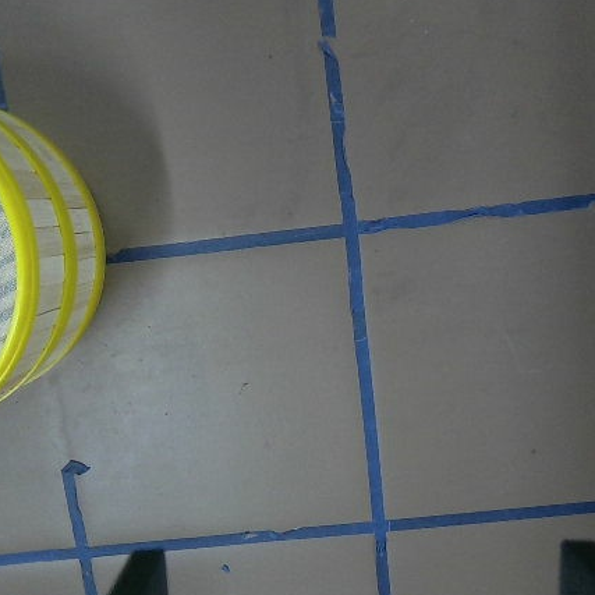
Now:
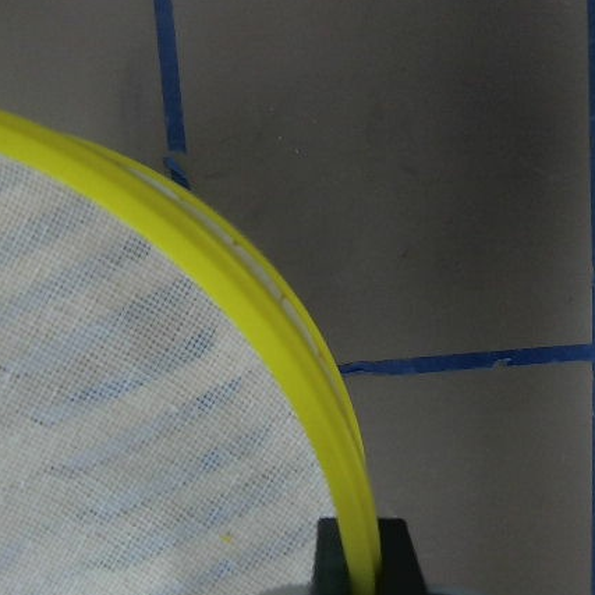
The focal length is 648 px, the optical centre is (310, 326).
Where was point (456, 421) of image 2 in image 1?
[558, 255]
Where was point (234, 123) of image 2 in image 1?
[375, 10]
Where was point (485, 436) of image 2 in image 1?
[582, 267]
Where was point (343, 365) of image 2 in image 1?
[464, 211]
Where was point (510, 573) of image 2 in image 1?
out of view
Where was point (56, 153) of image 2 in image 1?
moved
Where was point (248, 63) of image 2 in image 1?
out of view
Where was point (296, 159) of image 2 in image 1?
[425, 38]
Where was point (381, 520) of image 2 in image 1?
on the gripper
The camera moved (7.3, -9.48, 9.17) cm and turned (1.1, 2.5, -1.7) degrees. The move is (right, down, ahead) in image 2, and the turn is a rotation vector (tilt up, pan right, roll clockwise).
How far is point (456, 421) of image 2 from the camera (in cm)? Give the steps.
Match in image 1: (558, 255)
Lens distortion: small
Corrected for the turn = (558, 255) rotated by (-1.1, -2.5, 1.7) degrees = (527, 275)
Shift in y = 275 - 421 = -146 px
Pixels from centre = 275 - 326 = -51 px
Depth = (focal length × move down - pixels from centre × move ahead) / shift = (648 × (-9.48) - (-51) × 9.17) / (-146) = (-6143.04 - (-467.67)) / (-146) = -5675.37 / (-146) = 38.9 cm
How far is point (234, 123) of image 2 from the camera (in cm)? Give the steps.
Match in image 1: (375, 10)
Lens distortion: small
Corrected for the turn = (375, 10) rotated by (-1.1, -2.5, 1.7) degrees = (355, 28)
Shift in x = 355 - 234 = 121 px
Pixels from centre = 355 - 310 = 45 px
Depth = (focal length × move right - pixels from centre × move ahead) / shift = (648 × 7.3 - 45 × 9.17) / 121 = (4730.4 - 412.65) / 121 = 4317.75 / 121 = 35.7 cm
